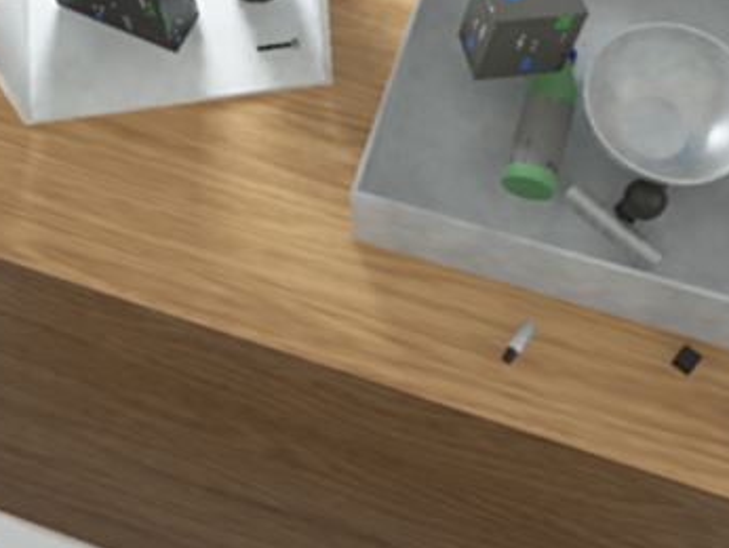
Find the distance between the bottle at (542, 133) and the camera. The depth is 107.4 cm.
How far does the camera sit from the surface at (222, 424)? It's roughly 180.0 cm from the lens.
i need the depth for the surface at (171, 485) 177.1 cm or so.
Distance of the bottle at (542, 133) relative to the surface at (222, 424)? About 92.0 cm.
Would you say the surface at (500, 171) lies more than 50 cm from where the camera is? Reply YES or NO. YES
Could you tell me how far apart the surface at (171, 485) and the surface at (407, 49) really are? I'd say 96.9 cm.
